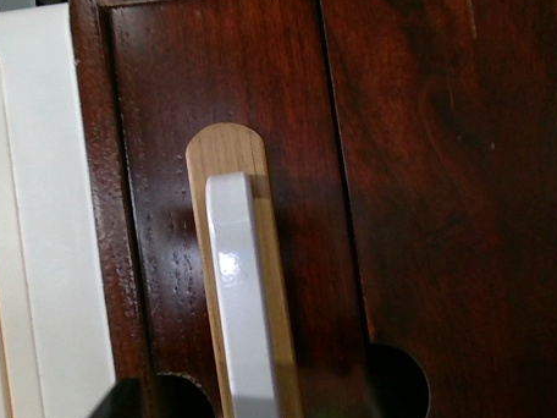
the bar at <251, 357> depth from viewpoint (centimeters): 14.5
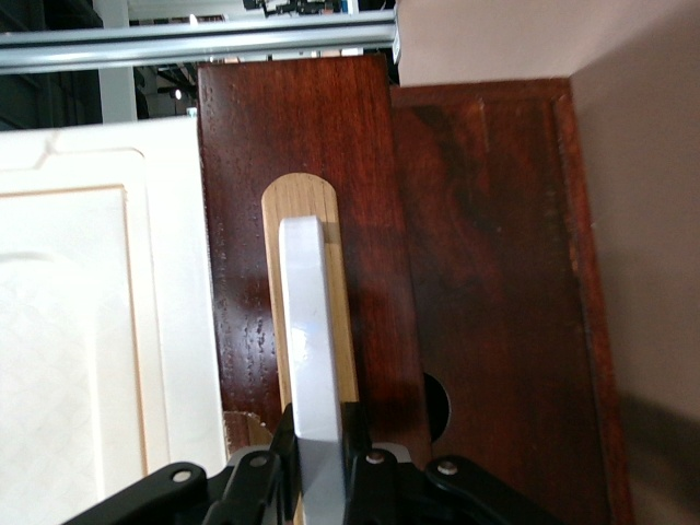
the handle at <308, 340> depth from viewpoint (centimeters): 13.7
